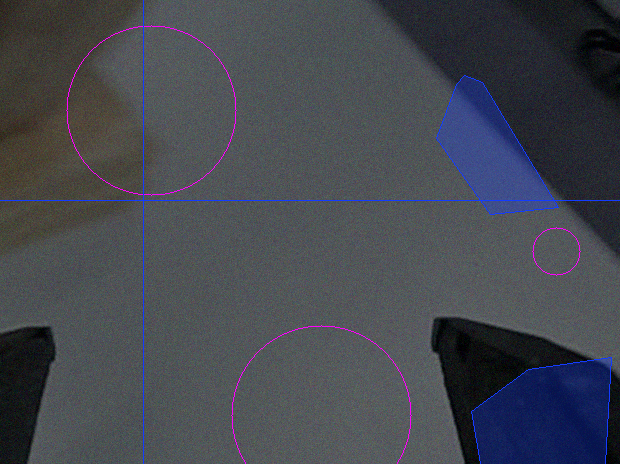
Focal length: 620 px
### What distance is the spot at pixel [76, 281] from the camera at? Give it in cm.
18.2 cm

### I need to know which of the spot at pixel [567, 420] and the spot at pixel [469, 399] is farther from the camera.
The spot at pixel [469, 399]

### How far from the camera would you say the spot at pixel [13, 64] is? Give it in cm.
13.3 cm

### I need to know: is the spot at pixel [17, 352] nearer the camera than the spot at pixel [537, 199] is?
Yes

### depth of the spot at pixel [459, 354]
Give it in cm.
9.5 cm

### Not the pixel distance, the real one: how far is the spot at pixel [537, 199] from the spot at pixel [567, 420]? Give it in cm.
34.5 cm

